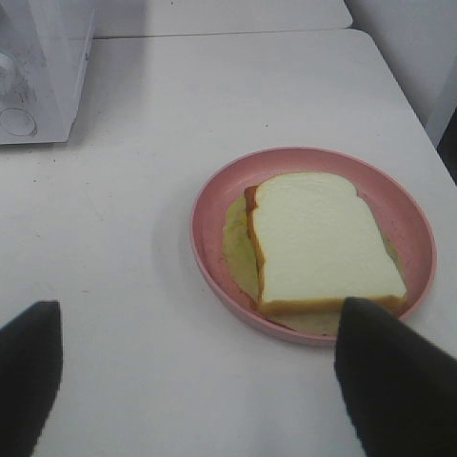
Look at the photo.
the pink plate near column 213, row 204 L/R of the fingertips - right
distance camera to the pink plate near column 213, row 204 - 44.8 cm
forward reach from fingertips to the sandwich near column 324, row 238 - 24.5 cm
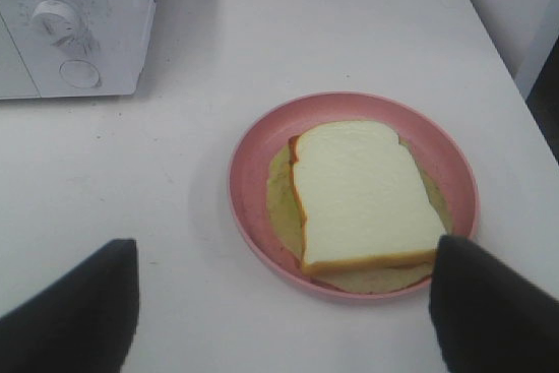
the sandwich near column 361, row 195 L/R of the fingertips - right
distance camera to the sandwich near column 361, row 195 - 39.2 cm
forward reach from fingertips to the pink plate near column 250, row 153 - 31.8 cm
